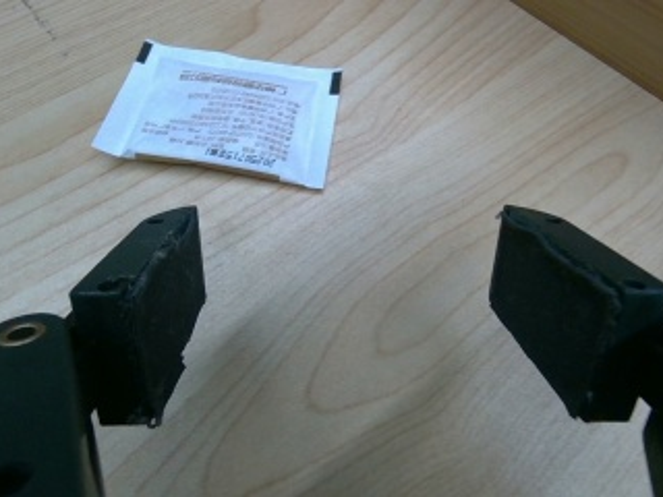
camera to the thin white tea bag packet distance pls
I need it in centimeters.
Answer:
14.2 cm
What's the overall length of the thin white tea bag packet? I need it in centimeters.
Answer:
7.0 cm
